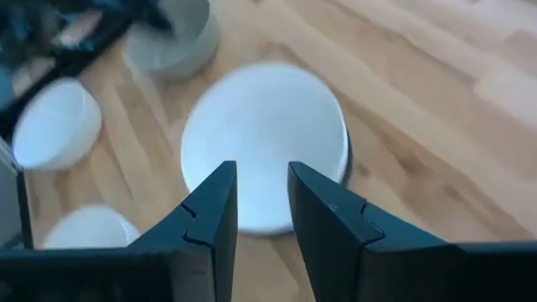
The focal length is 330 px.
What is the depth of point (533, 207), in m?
0.280
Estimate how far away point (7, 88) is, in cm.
74.1
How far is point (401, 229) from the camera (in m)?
0.064
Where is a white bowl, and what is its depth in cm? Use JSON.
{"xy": [60, 121], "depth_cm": 59.3}
